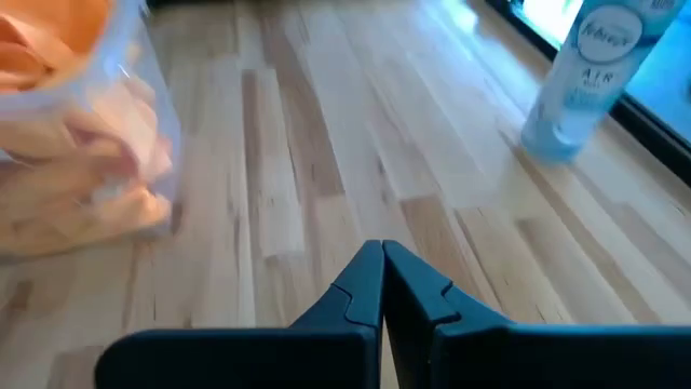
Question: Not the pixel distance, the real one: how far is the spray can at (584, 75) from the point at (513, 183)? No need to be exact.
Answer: Approx. 0.11 metres.

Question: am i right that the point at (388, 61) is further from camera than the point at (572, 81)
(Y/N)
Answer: Y.

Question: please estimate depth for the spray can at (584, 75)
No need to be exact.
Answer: Approx. 0.28 metres.

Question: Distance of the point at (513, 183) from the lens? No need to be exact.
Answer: Approx. 0.33 metres.

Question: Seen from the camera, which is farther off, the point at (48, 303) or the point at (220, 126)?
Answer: The point at (220, 126).

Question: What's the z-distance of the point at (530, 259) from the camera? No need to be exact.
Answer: Approx. 0.28 metres.

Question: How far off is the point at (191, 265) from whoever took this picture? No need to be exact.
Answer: Approx. 0.28 metres.

